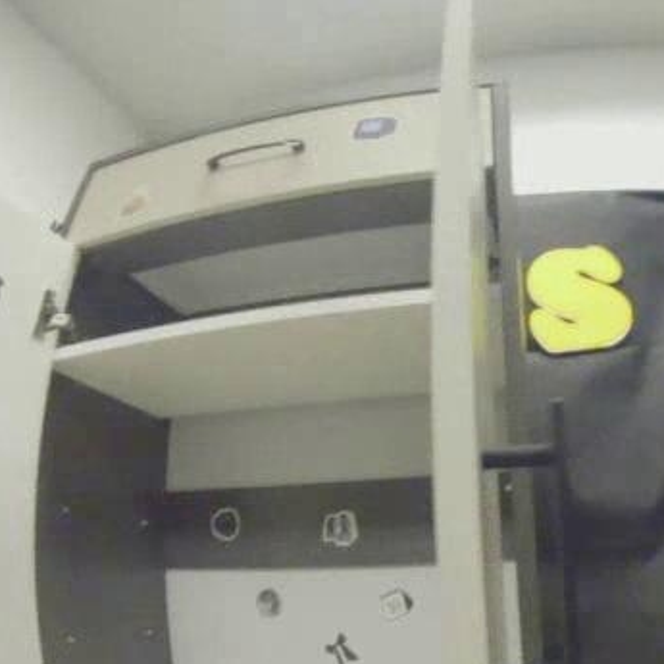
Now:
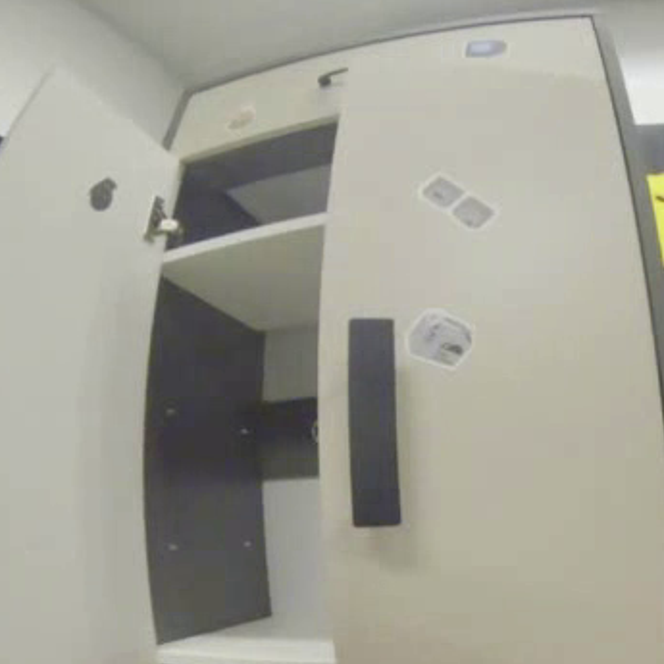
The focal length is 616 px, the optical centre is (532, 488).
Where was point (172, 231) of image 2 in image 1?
[64, 327]
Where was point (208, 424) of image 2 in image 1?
[107, 516]
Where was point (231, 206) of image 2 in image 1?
[137, 289]
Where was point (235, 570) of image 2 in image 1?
[139, 655]
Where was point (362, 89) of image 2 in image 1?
[248, 175]
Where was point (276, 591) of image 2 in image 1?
out of view
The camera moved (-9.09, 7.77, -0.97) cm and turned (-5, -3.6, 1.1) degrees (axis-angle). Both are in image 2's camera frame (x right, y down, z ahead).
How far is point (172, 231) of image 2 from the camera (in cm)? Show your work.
In image 1: (64, 327)
Lens distortion: too large to triangulate
Estimated depth ≈ 52.4 cm
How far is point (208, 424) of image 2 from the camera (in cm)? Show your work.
In image 1: (107, 516)
Lens distortion: too large to triangulate
Estimated depth ≈ 65.5 cm
